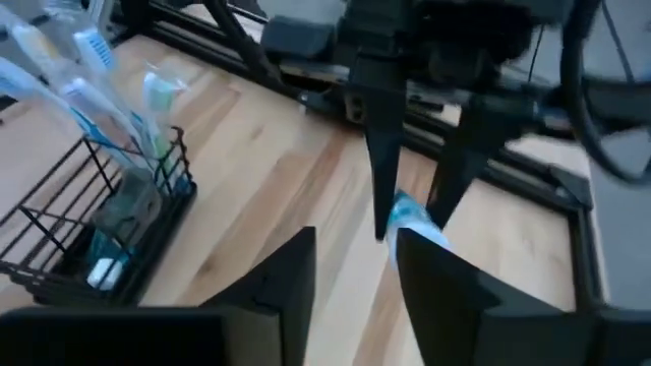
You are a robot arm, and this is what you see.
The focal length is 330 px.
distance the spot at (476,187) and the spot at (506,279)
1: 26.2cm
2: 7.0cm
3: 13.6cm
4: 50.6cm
3
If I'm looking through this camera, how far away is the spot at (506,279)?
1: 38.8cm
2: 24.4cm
1
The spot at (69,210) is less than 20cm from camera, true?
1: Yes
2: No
2
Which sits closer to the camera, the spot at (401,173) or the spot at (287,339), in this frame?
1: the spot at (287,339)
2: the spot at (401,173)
1
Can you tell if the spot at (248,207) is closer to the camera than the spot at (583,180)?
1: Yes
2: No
1
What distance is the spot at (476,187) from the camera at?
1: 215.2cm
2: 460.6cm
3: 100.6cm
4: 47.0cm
4
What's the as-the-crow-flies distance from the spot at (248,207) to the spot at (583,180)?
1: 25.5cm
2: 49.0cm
2
